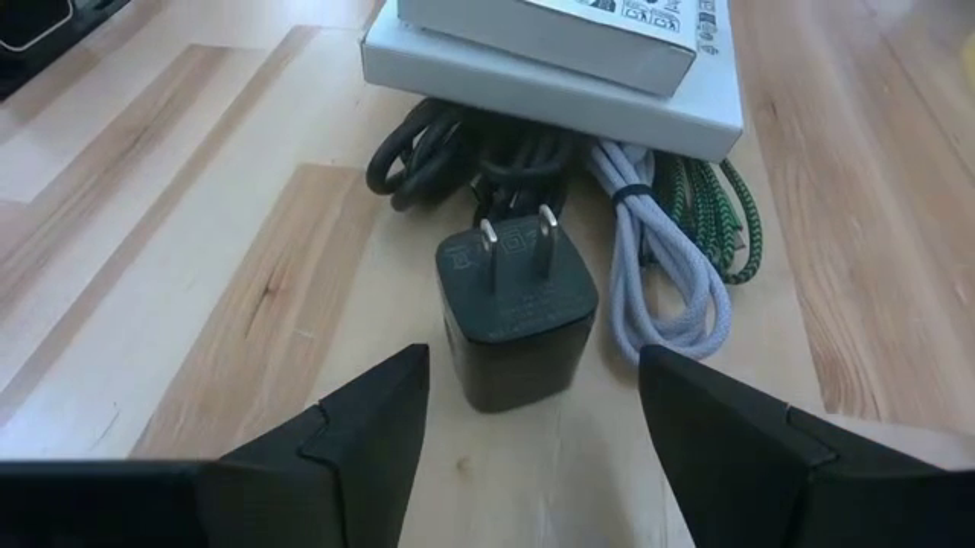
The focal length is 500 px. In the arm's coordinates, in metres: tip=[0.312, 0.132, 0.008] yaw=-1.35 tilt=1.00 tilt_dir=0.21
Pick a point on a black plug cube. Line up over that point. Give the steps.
Black plug cube: at (520, 296)
Spot straight below the gripper: (537, 360)
Error right in the picture ≈ -0.005 m
Error up in the picture ≈ 0.010 m
Picture right, in the arm's axes = (cos(yaw), sin(yaw)) = (cos(-1.35), sin(-1.35)) = (0.219, -0.976)
Picture up, in the arm's axes = (-sin(yaw), cos(yaw)) = (0.976, 0.219)
Move = error right × picture right + error up × picture up = -0.005 × (0.219, -0.976) + 0.010 × (0.976, 0.219) = (0.009, 0.007) m
Goal = tip + move = (0.312, 0.132) + (0.009, 0.007) = (0.321, 0.139) m
Length of the move = √(0.009² + 0.007²) = 0.011 m
Lined up before the move (within 0.02 m)? 0.011 < 0.02, so yes
